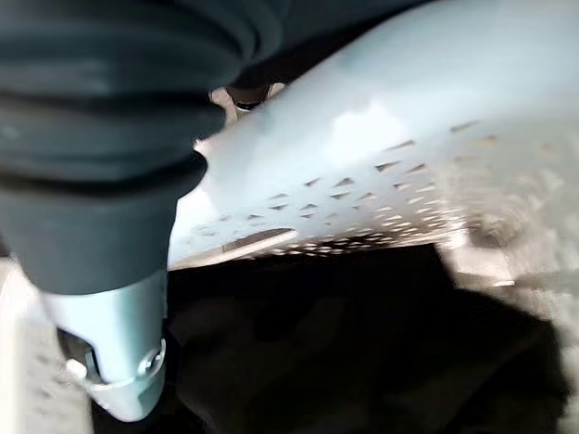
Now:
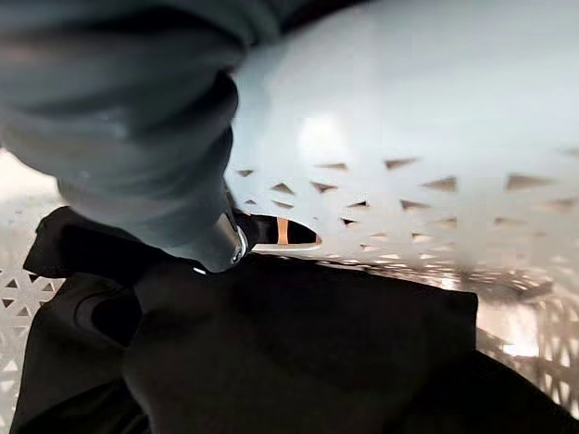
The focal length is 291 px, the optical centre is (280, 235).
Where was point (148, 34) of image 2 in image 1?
on the gripper
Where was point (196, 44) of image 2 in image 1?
on the gripper
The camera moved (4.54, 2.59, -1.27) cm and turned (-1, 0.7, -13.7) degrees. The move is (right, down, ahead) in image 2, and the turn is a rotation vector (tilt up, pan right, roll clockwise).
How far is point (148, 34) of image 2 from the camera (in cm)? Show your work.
In image 1: it moves with the camera, so can't triangulate
Estimated depth ~ 3.8 cm
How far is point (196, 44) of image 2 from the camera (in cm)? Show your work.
In image 1: it moves with the camera, so can't triangulate
Estimated depth ~ 4.2 cm
